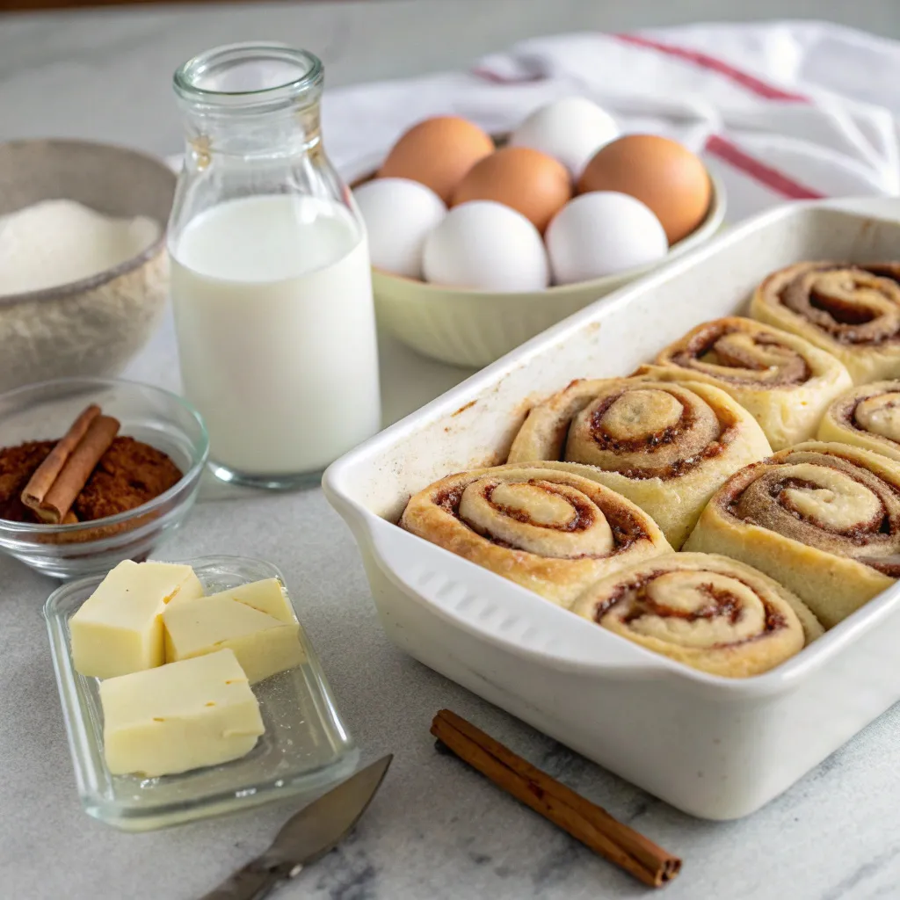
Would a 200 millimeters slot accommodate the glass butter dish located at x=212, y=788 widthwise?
yes

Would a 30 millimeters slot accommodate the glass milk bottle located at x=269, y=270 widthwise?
no

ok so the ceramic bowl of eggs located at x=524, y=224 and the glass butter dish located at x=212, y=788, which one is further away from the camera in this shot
the ceramic bowl of eggs

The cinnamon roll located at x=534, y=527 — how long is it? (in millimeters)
roughly 88 millimeters

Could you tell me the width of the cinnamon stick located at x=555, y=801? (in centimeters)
roughly 1 centimeter

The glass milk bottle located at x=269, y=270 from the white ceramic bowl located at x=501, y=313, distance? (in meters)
roughly 0.10 meters

